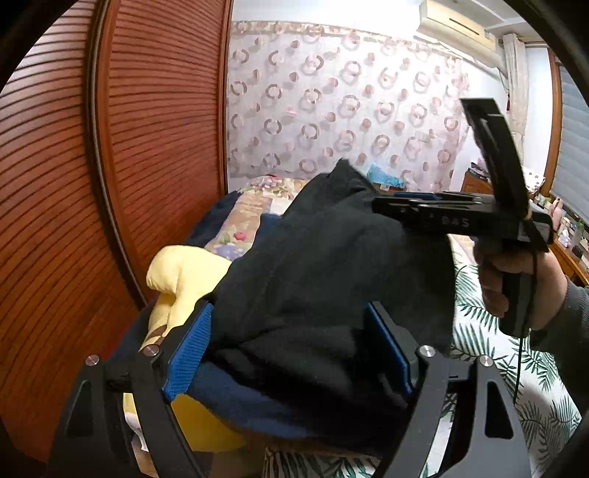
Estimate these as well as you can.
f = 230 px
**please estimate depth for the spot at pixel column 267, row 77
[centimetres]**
Approx. 145.2 cm.

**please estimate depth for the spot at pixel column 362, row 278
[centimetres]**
Approx. 13.1 cm.

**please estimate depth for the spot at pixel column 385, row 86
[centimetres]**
Approx. 136.8 cm.

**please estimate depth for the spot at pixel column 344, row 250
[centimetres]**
Approx. 14.0 cm.

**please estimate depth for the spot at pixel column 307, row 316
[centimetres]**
Approx. 11.5 cm.

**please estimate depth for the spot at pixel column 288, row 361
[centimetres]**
Approx. 9.8 cm.

